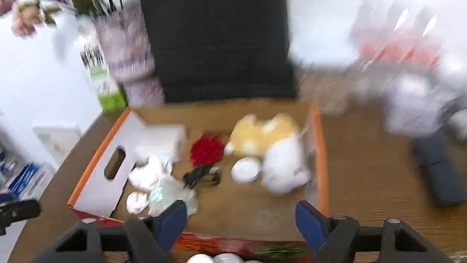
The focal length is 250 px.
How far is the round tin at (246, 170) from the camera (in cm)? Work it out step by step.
True span ≈ 4.0 cm
Edges: (246, 157), (246, 183)
Apparent span = 183 - 157 = 26 px
Depth = focal length × true span / apparent span = 250 × 4.0 / 26 = 38.5 cm
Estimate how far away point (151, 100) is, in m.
0.524
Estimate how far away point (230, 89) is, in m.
0.450
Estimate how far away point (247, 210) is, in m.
0.329
